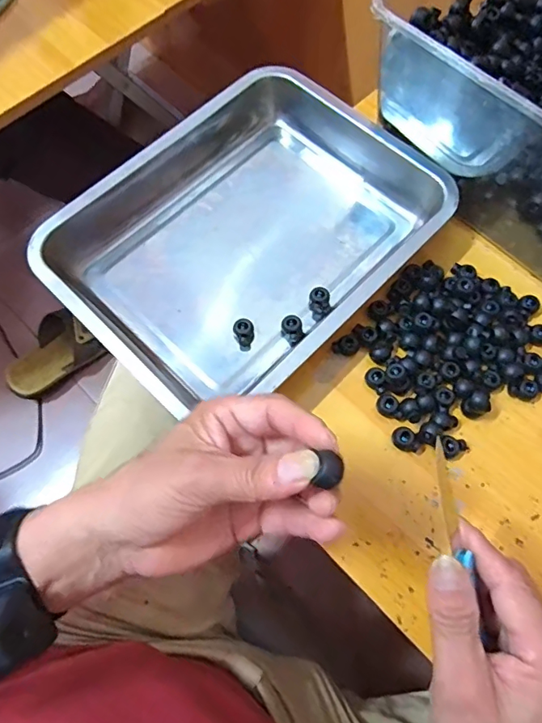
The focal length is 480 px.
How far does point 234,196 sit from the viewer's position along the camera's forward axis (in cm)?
46.7

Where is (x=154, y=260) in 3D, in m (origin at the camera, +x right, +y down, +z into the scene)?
(-0.109, -0.094, 0.449)

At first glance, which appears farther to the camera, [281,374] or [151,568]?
[281,374]

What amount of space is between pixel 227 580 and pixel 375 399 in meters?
0.209

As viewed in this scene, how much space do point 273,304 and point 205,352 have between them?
0.244 feet

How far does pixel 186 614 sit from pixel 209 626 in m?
0.034

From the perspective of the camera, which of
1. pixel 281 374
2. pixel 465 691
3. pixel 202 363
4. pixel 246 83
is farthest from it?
pixel 246 83

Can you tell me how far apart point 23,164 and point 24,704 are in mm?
706

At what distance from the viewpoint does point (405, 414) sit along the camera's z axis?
37.8 centimetres

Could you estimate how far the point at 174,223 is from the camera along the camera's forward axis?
46.2cm

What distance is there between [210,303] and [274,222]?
0.324 feet

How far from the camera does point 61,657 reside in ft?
1.062

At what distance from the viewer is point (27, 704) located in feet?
0.910

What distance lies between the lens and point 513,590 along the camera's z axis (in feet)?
0.820

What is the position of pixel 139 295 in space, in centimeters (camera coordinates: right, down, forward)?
(-12.0, -6.0, 43.7)

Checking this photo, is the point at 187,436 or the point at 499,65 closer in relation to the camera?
the point at 187,436

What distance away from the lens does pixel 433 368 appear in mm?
393

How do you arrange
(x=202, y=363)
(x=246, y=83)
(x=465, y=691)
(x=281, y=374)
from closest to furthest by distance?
(x=465, y=691)
(x=281, y=374)
(x=202, y=363)
(x=246, y=83)

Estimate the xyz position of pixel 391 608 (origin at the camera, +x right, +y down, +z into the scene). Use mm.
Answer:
(85, 174, 337)

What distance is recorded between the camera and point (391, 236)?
1.468 ft

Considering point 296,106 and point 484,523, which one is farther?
point 296,106

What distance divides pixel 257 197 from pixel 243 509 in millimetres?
306

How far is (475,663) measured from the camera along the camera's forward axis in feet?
0.770
